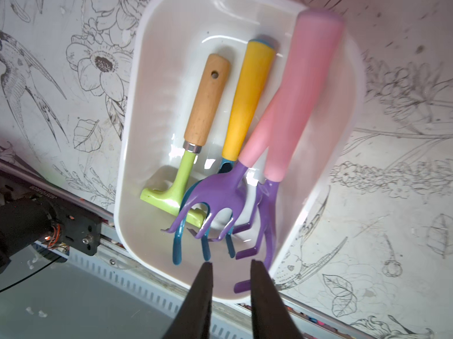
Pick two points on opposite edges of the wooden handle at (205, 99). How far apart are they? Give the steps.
Actual size ≈ 2.2 cm
Edge pixels: (195, 96), (218, 103)
Size in pixels = √((218 − 195)² + (103 − 96)²) = 24 px
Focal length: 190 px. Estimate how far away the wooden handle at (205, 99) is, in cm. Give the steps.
Depth = focal length × actual size / size in pixels = 190 × 2.2 / 24 = 17.4 cm
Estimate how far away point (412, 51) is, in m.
0.163
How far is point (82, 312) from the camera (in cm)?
37.2
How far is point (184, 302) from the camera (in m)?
0.069
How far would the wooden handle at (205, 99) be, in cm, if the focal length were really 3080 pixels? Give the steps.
Depth = focal length × actual size / size in pixels = 3080 × 2.2 / 24 = 282.3 cm
